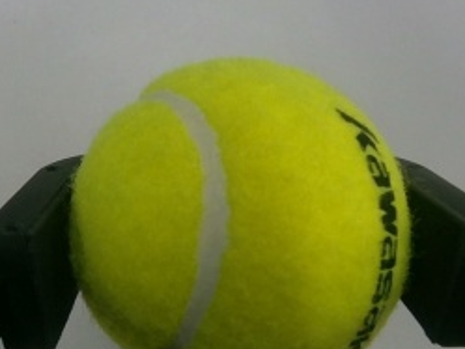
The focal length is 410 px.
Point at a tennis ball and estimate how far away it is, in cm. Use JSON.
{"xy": [239, 232], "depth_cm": 6.4}
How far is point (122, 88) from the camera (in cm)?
20.8
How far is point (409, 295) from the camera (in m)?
0.088
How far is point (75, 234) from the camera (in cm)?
8.1
